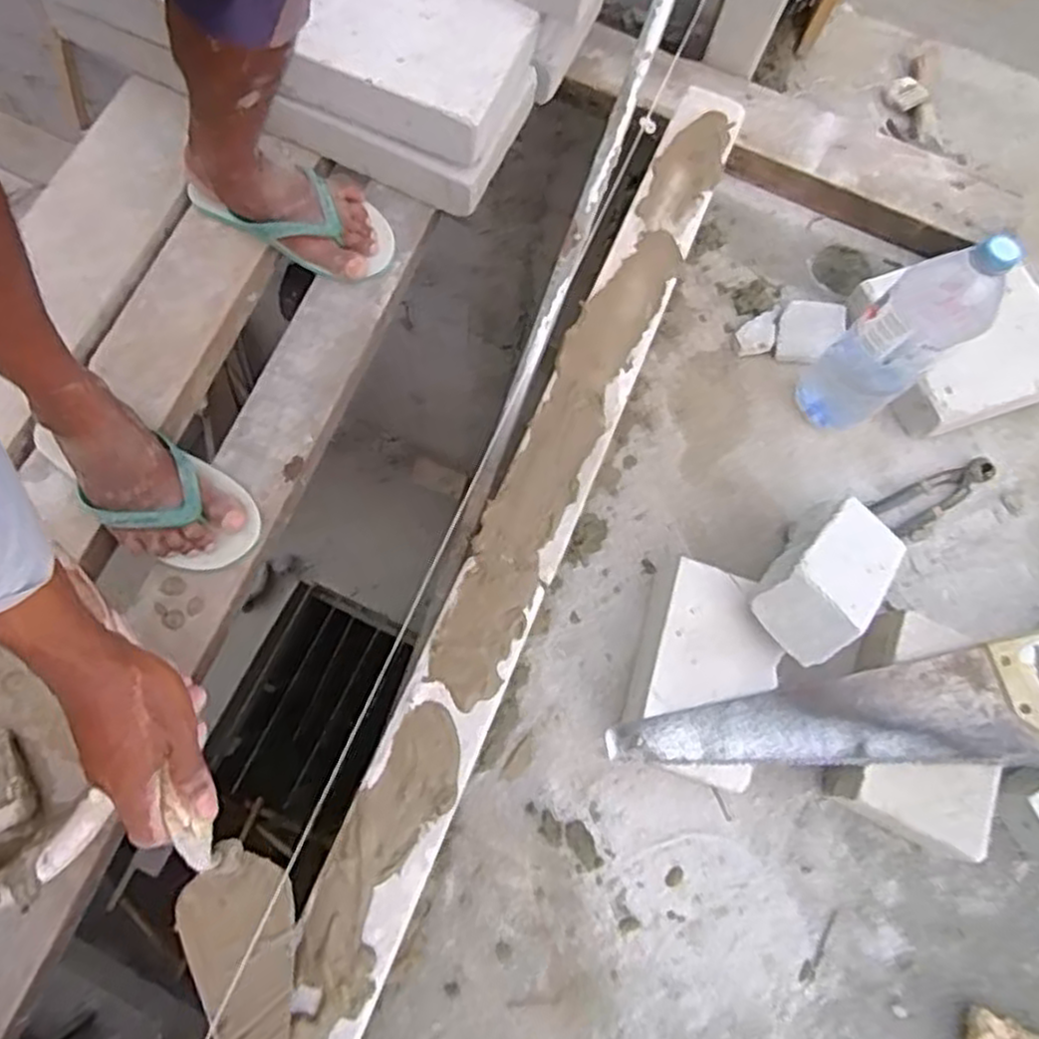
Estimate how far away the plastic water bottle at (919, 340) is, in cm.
78.2
